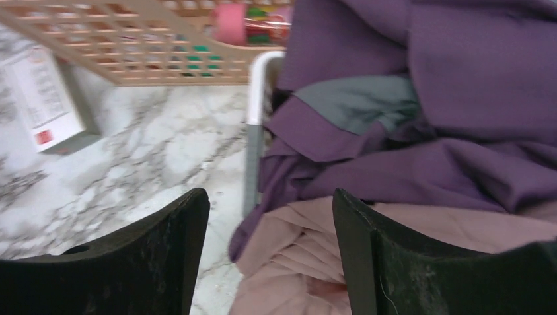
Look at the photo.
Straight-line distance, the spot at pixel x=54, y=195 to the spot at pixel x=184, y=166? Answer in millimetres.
Approx. 159 millimetres

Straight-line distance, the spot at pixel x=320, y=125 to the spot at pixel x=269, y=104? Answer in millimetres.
Approx. 56 millimetres

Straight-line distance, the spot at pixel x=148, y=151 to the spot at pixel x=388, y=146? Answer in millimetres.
Approx. 262 millimetres

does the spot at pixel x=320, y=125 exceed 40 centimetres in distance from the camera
No

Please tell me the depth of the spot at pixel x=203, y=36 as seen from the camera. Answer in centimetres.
Approx. 22.6 centimetres

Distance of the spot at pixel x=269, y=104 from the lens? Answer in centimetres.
Approx. 25.9 centimetres

